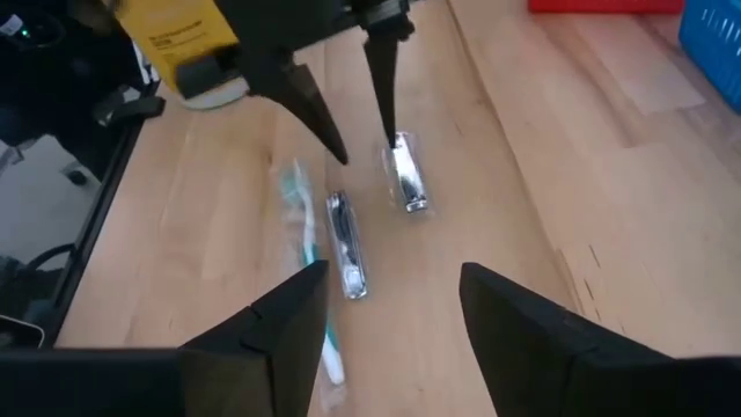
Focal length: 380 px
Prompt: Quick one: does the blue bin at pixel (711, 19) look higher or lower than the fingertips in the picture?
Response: Higher

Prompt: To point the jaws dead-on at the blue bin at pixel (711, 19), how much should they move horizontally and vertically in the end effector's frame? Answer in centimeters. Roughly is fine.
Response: Right 22 cm / up 9 cm

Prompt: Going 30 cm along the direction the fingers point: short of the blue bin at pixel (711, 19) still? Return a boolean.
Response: False

